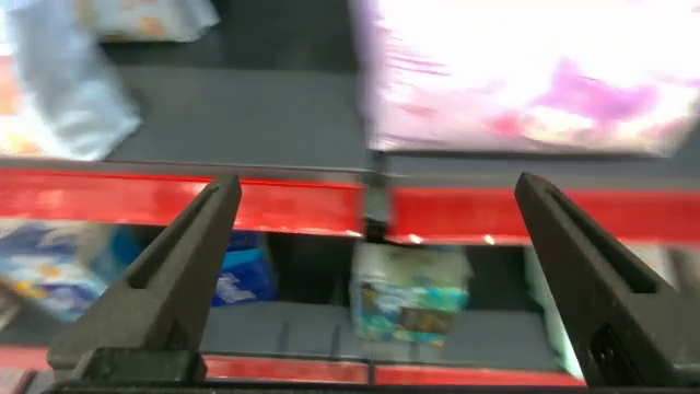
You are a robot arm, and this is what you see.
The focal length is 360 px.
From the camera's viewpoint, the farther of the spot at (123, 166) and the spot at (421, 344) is the spot at (421, 344).
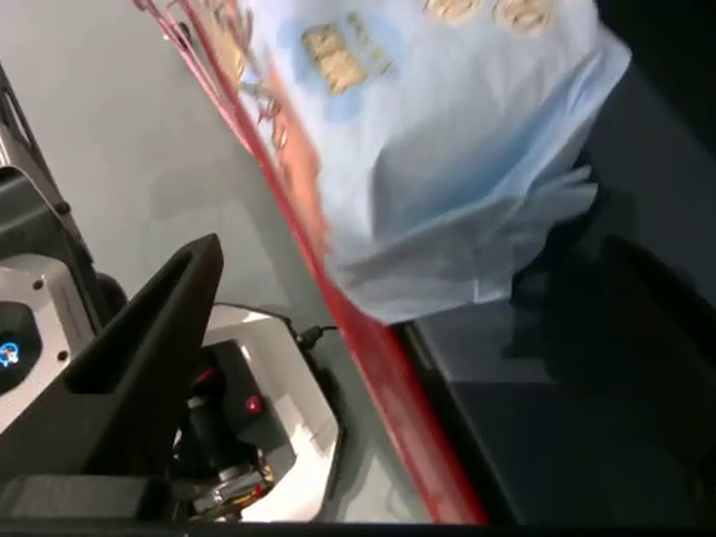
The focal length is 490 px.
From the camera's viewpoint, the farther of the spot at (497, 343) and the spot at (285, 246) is the spot at (285, 246).
